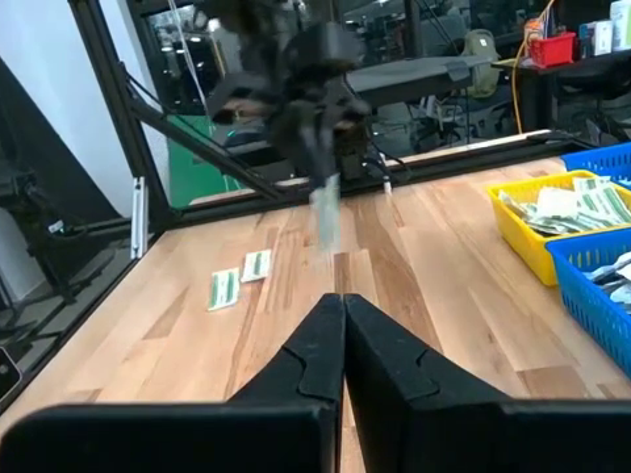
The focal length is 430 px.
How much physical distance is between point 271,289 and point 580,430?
472 millimetres

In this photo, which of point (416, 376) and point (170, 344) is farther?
point (170, 344)

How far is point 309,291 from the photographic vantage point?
1.572ft

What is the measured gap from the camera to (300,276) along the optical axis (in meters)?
0.513

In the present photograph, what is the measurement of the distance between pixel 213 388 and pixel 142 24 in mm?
3910

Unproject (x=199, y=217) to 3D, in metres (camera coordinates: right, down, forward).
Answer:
(-0.215, -0.035, 0.781)

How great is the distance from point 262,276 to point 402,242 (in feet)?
0.600

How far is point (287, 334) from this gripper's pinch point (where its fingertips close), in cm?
31.3

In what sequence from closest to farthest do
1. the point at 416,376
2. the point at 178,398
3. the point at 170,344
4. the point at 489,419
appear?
the point at 489,419 → the point at 416,376 → the point at 178,398 → the point at 170,344

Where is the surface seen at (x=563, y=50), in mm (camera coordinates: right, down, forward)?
(1274, -959, 2194)

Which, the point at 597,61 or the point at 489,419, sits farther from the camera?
the point at 597,61

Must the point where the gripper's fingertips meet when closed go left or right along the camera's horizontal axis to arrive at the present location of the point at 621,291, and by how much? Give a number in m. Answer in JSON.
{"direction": "right", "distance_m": 0.203}

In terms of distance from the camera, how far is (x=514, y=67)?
2549 millimetres

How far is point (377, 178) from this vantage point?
74.1 cm

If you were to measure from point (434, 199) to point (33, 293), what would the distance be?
10.010 ft

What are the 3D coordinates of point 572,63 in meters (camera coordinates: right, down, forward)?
(1.309, -0.882, 2.174)

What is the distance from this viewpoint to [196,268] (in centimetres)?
60.1

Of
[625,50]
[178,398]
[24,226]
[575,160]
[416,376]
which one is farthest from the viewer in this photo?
[625,50]

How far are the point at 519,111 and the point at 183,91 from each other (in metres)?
2.739

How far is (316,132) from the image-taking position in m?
0.398

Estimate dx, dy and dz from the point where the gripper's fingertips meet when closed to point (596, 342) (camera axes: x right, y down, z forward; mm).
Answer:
(202, 61, 211)

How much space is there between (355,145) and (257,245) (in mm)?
248

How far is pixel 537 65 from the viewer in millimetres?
2302

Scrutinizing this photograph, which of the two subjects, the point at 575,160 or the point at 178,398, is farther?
the point at 575,160

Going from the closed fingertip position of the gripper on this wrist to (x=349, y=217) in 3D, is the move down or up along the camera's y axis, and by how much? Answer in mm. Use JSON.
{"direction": "up", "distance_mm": 48}

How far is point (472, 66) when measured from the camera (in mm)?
1054

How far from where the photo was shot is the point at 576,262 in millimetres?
353
